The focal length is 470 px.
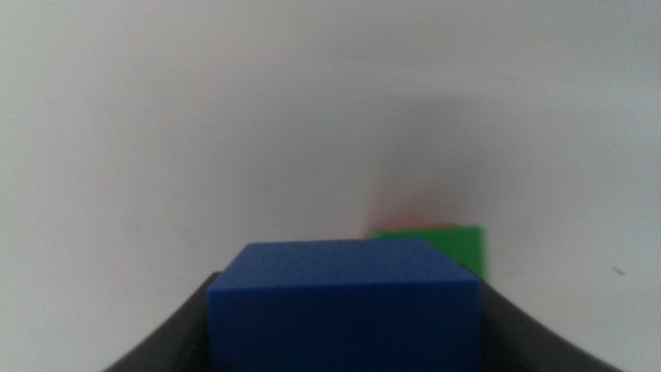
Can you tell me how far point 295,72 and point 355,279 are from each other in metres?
0.250

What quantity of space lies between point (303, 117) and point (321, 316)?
0.788ft

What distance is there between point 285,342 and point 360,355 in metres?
0.016

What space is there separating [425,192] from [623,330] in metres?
0.158

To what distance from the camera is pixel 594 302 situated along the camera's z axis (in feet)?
1.027

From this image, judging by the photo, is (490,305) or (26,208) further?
(26,208)

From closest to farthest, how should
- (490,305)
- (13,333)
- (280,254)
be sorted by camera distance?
1. (490,305)
2. (280,254)
3. (13,333)

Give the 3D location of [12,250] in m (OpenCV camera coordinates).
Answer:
(-0.216, 0.042, 0.314)

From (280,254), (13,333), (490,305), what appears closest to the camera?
(490,305)

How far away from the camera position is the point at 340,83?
1.081ft

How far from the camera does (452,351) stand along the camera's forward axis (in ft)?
0.334

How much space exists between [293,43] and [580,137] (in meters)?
0.211

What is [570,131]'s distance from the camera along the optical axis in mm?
326

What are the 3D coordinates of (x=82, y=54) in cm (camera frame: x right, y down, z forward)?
(-17.8, -9.4, 33.0)

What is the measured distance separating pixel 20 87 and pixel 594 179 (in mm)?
403

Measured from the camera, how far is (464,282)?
0.103 metres

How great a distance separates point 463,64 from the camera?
332 mm

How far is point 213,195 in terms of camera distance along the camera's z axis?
0.319 metres

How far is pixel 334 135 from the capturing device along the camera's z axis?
32.5 centimetres

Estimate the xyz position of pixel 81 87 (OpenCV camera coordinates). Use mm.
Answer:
(-177, -70, 327)

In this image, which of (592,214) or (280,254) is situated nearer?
(280,254)

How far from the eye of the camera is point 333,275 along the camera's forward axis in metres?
0.109
